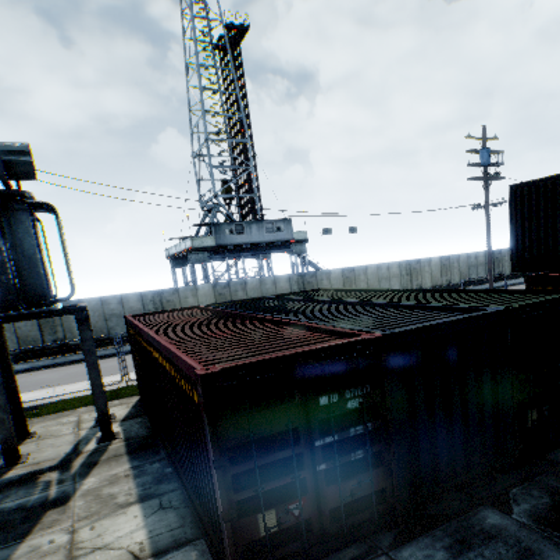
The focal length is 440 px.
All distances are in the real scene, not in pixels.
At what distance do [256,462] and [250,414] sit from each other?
0.61 metres

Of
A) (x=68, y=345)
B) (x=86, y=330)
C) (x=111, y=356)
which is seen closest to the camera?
(x=86, y=330)

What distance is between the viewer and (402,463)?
628 centimetres

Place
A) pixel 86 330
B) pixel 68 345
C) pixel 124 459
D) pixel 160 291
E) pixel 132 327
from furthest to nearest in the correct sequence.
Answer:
1. pixel 160 291
2. pixel 68 345
3. pixel 132 327
4. pixel 86 330
5. pixel 124 459

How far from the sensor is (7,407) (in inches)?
458

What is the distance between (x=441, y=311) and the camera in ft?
27.8

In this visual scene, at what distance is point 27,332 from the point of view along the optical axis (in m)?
29.7

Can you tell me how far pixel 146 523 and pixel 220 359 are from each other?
353 centimetres

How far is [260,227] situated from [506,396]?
3313 cm

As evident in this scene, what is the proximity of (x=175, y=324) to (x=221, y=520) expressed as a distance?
7437 mm

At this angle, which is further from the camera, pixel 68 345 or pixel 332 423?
pixel 68 345

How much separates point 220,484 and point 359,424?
2.06 metres

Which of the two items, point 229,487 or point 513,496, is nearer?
point 229,487

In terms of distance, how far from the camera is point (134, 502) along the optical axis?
846cm

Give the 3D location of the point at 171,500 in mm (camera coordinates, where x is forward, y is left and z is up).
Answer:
(8253, 2031, -4223)

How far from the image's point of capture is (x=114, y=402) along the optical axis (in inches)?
645

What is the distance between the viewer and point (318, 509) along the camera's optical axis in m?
5.76

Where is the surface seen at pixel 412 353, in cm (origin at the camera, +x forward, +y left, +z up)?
(639, -199, -113)

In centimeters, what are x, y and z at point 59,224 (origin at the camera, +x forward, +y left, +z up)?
(1256, 551, 126)

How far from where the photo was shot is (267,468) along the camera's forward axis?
5539 mm

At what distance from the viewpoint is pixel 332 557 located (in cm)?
575

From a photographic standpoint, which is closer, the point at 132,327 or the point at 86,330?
the point at 86,330

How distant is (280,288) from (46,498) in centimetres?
2730
